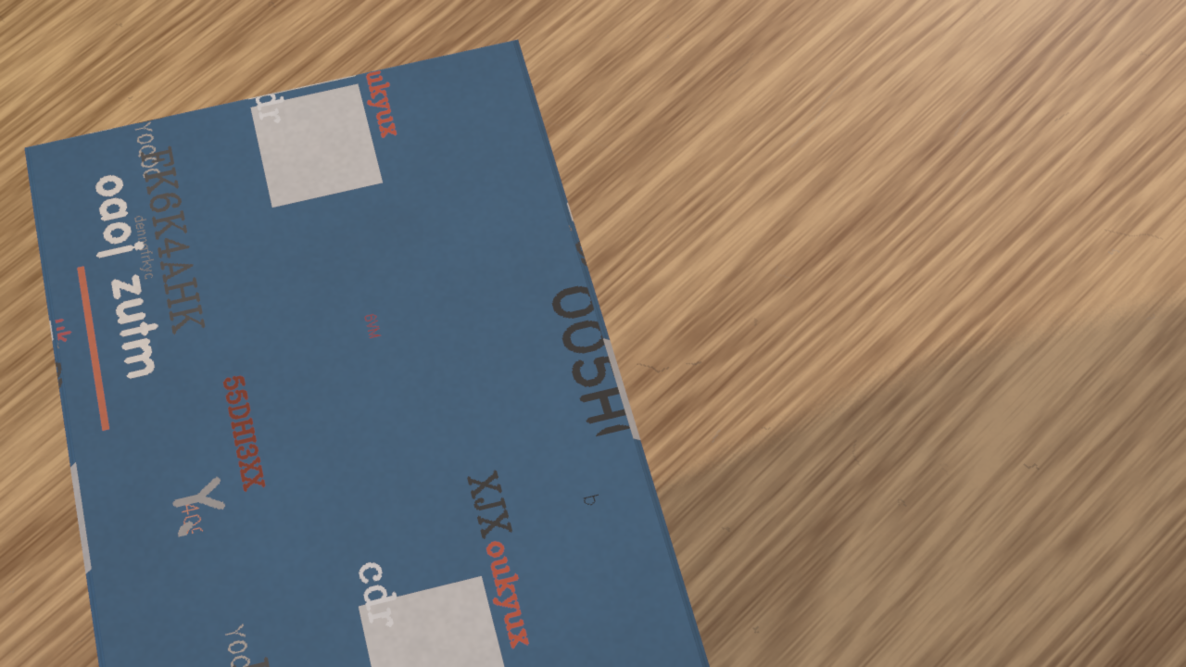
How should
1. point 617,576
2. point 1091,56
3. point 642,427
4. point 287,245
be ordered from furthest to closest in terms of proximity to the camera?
point 1091,56 → point 642,427 → point 287,245 → point 617,576

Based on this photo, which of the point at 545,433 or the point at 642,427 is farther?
the point at 642,427

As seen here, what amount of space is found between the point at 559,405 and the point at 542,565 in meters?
0.019

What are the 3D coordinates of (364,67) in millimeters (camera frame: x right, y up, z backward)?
(-50, 59, -468)

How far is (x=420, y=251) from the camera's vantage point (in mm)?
242

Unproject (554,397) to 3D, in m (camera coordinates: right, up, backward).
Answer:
(-0.004, -0.007, -0.231)

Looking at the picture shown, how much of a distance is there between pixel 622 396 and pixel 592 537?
0.017 meters

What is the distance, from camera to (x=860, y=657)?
39.3 centimetres

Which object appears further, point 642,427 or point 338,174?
point 642,427

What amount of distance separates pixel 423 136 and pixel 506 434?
41 mm

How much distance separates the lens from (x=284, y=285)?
0.240 meters

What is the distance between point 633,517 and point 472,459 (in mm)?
19

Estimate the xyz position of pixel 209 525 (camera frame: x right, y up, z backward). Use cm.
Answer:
(-4.0, -2.0, -22.5)

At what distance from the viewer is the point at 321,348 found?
0.772 ft

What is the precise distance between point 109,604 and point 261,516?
1.8 centimetres

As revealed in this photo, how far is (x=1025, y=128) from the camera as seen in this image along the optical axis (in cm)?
45.4

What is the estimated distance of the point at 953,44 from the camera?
0.466 metres

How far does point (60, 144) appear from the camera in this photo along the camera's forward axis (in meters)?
0.251

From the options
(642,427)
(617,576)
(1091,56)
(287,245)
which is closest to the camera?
(617,576)

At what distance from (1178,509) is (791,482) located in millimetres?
74

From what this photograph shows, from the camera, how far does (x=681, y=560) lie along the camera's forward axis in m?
0.404

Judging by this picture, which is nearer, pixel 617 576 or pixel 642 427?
pixel 617 576

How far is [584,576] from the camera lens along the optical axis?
0.220m
